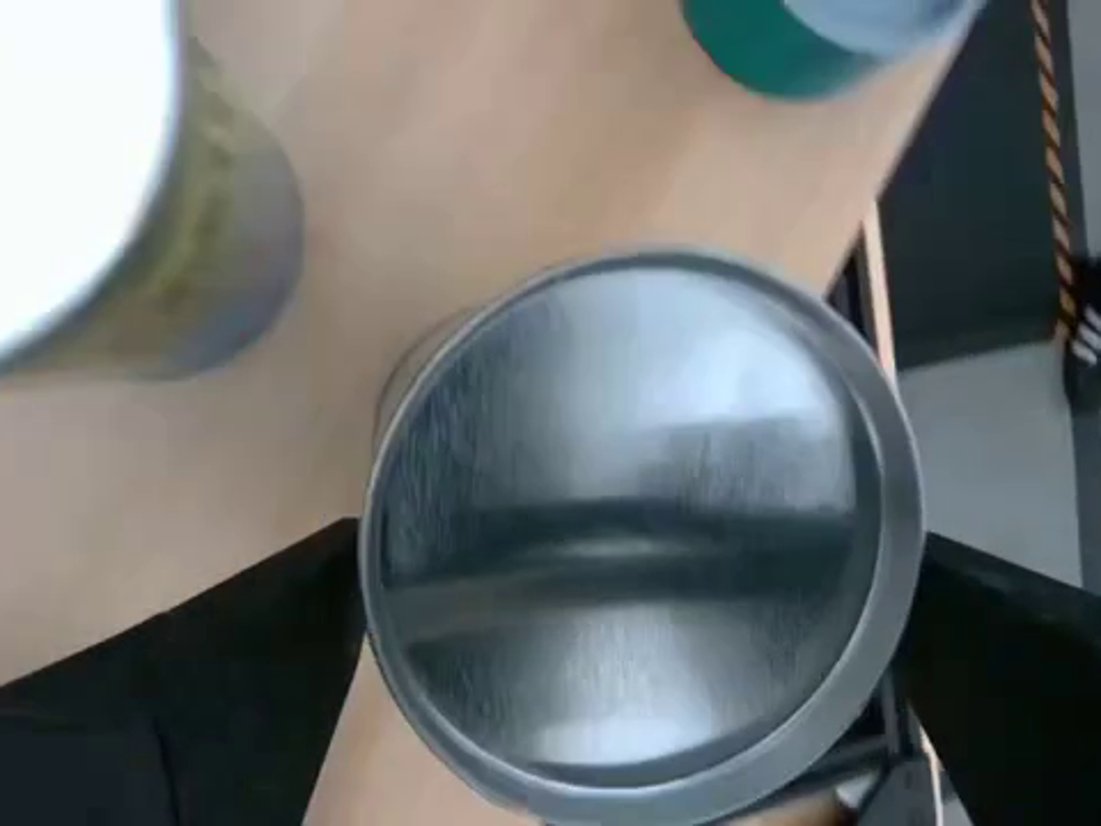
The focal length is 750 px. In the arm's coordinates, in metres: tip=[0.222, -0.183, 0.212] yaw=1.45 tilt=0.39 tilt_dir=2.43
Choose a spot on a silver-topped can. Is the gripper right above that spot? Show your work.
Silver-topped can: pixel (647, 533)
Going straight down, the gripper lands at: (634, 546)
Error right in the picture ~ -0.004 m
Error up in the picture ~ 0.006 m
Picture right, in the arm's axes = (cos(yaw), sin(yaw)) = (cos(1.45), sin(1.45)) = (0.121, 0.993)
Picture up, in the arm's axes = (-sin(yaw), cos(yaw)) = (-0.993, 0.121)
Move = error right * picture right + error up * picture up = -0.004 * (0.121, 0.993) + 0.006 * (-0.993, 0.121) = (-0.006, -0.003) m
New position = tip + move = (0.222, -0.183) + (-0.006, -0.003) = (0.216, -0.186) m
Length of the move = sqrt((-0.006)**2 + (-0.003)**2) = 0.007 m
Lined up (within 0.02 m)? 0.007 < 0.02, so yes
